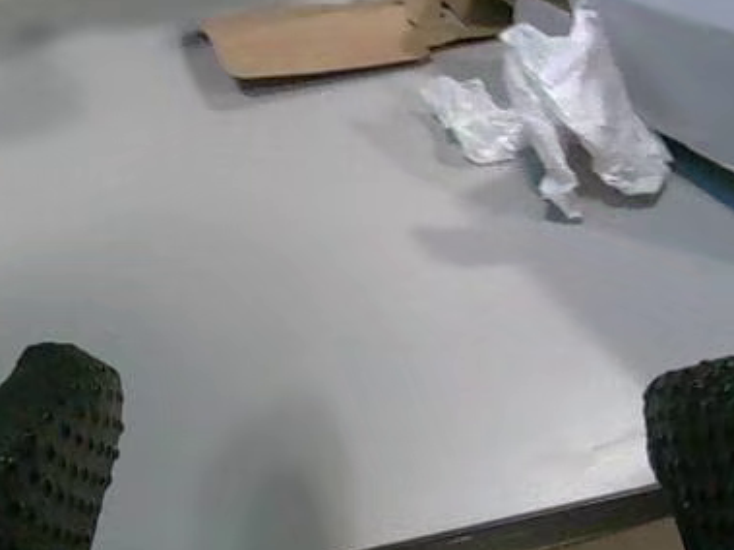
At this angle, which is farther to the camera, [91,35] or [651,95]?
[91,35]

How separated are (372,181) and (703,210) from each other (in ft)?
0.317

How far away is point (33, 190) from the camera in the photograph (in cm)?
23.7

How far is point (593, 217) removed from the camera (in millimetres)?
230

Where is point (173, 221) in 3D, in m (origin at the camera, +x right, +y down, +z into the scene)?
(-0.056, -0.015, 0.226)

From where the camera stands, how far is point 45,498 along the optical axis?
0.073 meters

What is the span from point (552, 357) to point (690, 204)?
0.076m

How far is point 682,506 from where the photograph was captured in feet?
0.302

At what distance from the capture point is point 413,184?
0.240 meters

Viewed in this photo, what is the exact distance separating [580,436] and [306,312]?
7.3 cm

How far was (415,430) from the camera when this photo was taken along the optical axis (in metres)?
0.175

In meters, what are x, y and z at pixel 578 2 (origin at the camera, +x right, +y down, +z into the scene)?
(0.055, -0.071, 0.211)

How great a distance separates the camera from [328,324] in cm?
19.8

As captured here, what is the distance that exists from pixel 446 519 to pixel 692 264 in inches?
4.15

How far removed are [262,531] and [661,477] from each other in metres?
0.086

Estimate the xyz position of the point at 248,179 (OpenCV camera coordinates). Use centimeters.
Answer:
(-3.6, -2.9, 24.1)

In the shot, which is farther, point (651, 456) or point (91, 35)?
point (91, 35)

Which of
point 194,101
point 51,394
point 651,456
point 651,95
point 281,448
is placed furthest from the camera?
point 194,101

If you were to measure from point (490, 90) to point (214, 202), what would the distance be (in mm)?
109

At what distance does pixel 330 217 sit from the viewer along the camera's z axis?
0.749 feet

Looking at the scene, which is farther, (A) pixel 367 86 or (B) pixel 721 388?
(A) pixel 367 86

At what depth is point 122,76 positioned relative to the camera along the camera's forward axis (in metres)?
0.287

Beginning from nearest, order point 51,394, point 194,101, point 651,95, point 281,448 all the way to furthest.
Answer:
point 51,394, point 281,448, point 651,95, point 194,101
